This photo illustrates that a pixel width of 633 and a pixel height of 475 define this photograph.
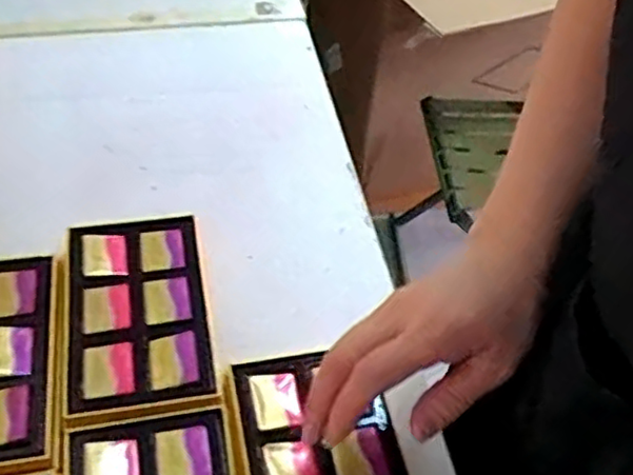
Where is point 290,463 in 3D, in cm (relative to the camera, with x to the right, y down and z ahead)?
(-1.6, 13.8, 43.5)

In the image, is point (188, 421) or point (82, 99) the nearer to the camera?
point (188, 421)

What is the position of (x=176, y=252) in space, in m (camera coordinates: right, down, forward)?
(-0.108, 0.011, 0.548)

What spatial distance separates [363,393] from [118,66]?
510 millimetres

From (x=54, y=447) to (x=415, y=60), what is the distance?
1.17 m

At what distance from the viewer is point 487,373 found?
0.36 metres

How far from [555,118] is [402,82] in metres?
1.09

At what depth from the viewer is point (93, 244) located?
534 mm

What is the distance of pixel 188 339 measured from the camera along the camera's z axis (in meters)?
0.49

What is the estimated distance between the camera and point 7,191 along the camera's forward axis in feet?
2.12

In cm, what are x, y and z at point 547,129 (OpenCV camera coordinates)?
(12.5, -5.9, 39.1)

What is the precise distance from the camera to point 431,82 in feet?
4.82

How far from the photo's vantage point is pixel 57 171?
66.7 cm

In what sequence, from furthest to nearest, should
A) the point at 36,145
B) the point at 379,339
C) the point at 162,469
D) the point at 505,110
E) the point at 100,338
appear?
the point at 505,110, the point at 36,145, the point at 100,338, the point at 162,469, the point at 379,339

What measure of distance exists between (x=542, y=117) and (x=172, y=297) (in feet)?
0.92

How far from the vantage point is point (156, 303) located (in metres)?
0.51

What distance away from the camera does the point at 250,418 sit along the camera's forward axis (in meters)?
0.46

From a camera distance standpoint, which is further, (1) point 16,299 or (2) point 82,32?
(2) point 82,32

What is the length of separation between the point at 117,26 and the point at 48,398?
1.684 feet

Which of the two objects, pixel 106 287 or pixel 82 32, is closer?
pixel 106 287

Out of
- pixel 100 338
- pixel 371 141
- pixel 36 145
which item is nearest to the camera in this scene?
pixel 100 338

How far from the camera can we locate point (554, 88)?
0.40 metres
